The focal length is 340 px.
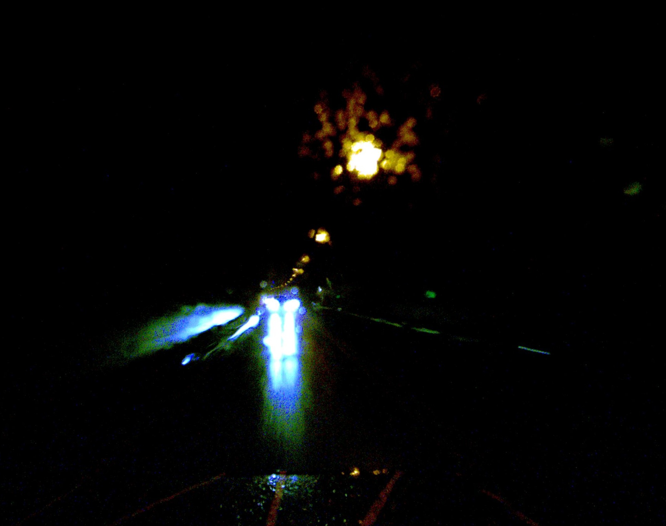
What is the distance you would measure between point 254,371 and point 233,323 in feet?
41.6

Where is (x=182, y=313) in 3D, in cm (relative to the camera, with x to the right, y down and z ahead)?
(-519, 168, 1096)

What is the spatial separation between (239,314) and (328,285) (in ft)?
92.5

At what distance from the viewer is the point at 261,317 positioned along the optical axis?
26.0 metres

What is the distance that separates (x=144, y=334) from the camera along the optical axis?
299 inches

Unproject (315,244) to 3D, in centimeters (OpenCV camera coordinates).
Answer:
(-131, -128, 2408)

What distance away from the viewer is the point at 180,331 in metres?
10.4

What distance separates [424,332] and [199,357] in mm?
8455

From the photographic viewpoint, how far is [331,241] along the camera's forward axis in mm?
22974

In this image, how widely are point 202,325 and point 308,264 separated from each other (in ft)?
90.9

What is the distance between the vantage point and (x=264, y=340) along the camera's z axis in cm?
1260

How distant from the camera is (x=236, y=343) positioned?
11867 millimetres

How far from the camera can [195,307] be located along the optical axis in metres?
12.6

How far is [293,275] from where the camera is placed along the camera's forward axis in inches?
2469

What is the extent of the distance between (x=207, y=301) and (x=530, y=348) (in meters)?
12.0

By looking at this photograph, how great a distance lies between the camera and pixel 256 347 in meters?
10.8

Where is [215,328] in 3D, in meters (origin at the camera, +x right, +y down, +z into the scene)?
(-5.56, 3.03, 15.23)
